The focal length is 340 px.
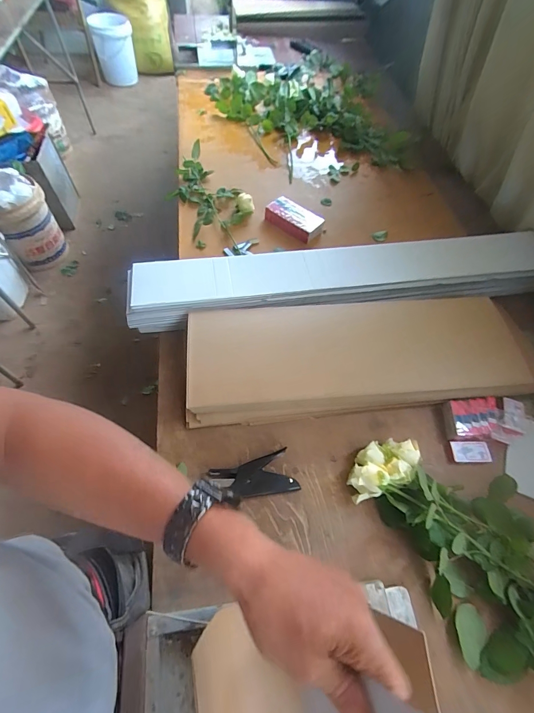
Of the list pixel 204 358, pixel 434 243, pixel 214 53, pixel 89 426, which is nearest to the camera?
pixel 89 426

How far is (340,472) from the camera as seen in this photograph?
1.983 ft

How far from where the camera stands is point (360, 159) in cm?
111.6

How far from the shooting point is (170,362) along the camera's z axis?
2.307ft

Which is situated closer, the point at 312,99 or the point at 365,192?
the point at 365,192

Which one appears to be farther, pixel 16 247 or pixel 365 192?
pixel 16 247

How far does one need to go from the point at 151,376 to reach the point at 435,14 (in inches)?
64.64

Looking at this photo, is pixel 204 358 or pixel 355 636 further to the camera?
pixel 204 358

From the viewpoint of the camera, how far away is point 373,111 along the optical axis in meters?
1.21

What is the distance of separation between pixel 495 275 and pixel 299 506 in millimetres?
679

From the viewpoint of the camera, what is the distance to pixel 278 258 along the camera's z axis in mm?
781

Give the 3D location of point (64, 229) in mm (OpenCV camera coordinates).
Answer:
(-1109, -696, 1840)

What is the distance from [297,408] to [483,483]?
0.36 m

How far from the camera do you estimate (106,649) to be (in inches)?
12.13

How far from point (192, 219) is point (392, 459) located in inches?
30.95

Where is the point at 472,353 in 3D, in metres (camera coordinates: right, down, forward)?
(0.411, -0.007, 0.673)

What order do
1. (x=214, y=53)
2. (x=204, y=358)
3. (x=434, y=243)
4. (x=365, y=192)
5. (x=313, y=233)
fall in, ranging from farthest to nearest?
(x=214, y=53), (x=365, y=192), (x=313, y=233), (x=434, y=243), (x=204, y=358)

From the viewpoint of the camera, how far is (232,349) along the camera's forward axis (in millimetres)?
681

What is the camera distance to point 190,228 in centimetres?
92.0

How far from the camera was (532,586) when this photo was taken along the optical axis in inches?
19.92

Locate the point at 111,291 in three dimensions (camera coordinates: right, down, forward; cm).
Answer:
(-79.8, -33.0, 171.9)

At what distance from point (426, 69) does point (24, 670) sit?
5.802ft

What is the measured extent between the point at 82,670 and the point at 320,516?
0.38m
